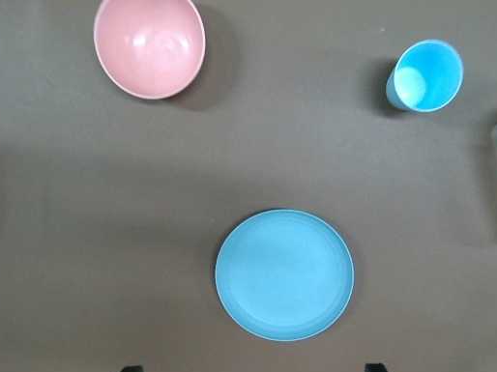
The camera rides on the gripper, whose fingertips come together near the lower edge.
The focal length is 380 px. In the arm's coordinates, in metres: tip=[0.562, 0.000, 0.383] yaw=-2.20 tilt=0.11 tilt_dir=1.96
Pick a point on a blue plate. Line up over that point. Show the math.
Blue plate: pixel (283, 263)
Going straight down, the gripper lands at: (285, 220)
Error right in the image ≈ -0.003 m
Error up in the image ≈ -0.065 m
Image right, in the arm's axes = (cos(yaw), sin(yaw)) = (cos(-2.20), sin(-2.20)) = (-0.589, -0.808)
Image up, in the arm's axes = (-sin(yaw), cos(yaw)) = (0.808, -0.589)
Move = error right * image right + error up * image up = -0.003 * (-0.589, -0.808) + (-0.065) * (0.808, -0.589) = (-0.051, 0.041) m
Target = tip + move = (0.562, 0.000) + (-0.051, 0.041) = (0.511, 0.041) m
Distance to move = sqrt((-0.051)^2 + 0.041^2) = 0.065 m
Lined up before moving (within 0.02 m)? 0.065 >= 0.02, so no
